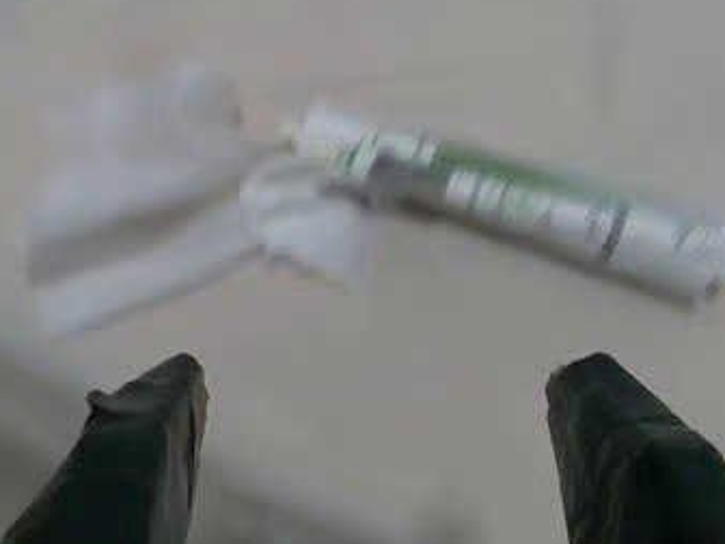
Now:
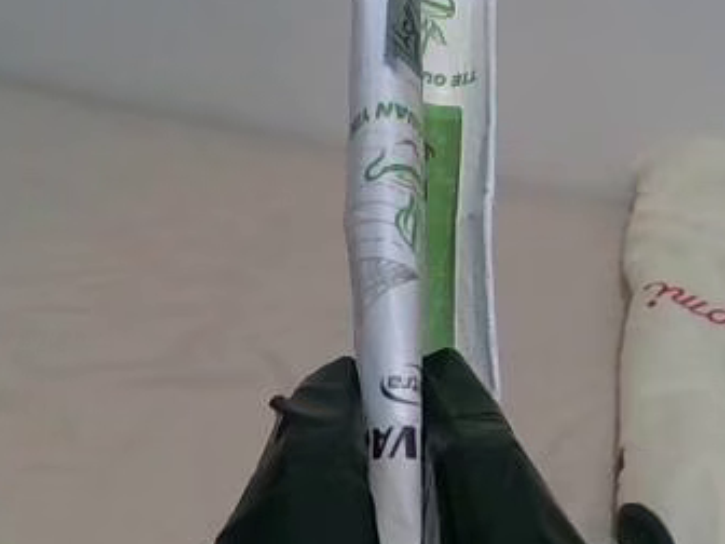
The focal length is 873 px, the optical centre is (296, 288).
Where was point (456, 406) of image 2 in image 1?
on the gripper
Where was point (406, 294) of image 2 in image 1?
moved
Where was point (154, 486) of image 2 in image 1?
out of view
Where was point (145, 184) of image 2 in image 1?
out of view
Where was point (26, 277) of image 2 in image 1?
out of view
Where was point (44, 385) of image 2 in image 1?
out of view
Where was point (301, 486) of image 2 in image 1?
on the gripper
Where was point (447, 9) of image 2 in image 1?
out of view
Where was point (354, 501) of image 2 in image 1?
on the gripper
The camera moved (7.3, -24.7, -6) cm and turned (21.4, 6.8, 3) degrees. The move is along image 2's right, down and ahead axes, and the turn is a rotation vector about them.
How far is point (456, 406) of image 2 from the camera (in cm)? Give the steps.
Same point in image 1: it moves with the camera, so can't triangulate
Depth ≈ 8.8 cm
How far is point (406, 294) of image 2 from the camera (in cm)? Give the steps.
Same point in image 1: it moved, so can't triangulate
Depth ≈ 9.4 cm
